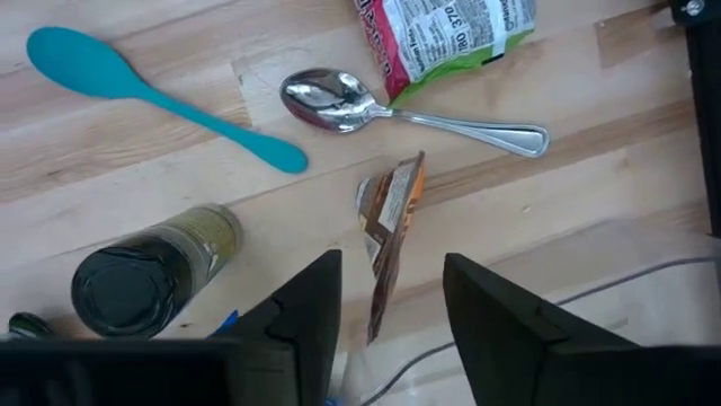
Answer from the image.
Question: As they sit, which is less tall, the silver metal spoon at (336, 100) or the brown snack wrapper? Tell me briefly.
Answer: It's the silver metal spoon.

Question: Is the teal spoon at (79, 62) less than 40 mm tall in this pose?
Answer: Yep.

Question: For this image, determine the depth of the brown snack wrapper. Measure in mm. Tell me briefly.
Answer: 209 mm, roughly.

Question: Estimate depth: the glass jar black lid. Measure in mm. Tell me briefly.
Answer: It's about 156 mm away.

